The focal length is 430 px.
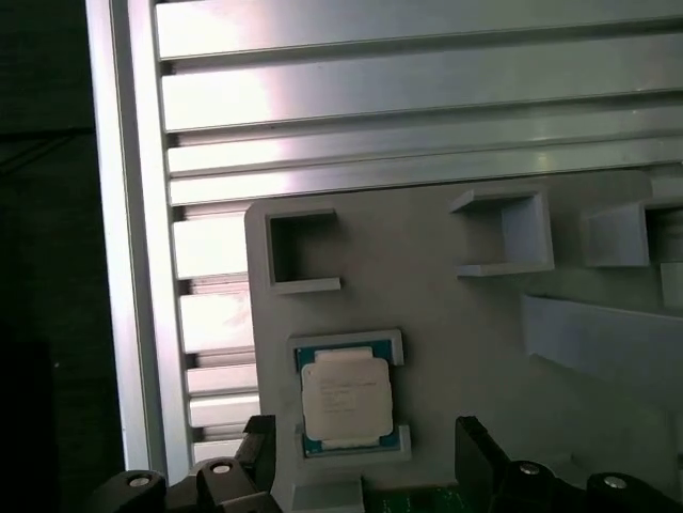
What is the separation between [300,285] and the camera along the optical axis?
0.602 feet

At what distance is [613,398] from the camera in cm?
22.2

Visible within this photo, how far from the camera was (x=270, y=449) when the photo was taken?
132mm

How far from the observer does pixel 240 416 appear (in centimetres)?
22.7

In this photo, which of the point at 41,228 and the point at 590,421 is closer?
the point at 590,421

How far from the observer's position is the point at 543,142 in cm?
23.0

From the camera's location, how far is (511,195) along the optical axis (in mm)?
185

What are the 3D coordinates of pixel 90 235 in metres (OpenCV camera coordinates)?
(-0.631, -0.064, 1.064)

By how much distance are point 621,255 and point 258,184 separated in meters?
0.18

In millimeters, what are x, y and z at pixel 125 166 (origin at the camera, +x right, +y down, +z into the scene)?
(-116, -51, 228)

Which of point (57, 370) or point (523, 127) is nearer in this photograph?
point (523, 127)

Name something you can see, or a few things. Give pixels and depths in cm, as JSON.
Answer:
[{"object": "cpu", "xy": [344, 399], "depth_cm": 20.5}]

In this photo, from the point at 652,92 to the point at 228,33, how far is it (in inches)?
9.18

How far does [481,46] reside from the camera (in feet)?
0.76

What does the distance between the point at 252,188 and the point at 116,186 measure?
0.07 meters

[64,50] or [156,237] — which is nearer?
[156,237]

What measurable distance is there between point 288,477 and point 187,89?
213 mm

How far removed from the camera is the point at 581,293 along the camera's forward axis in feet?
0.73
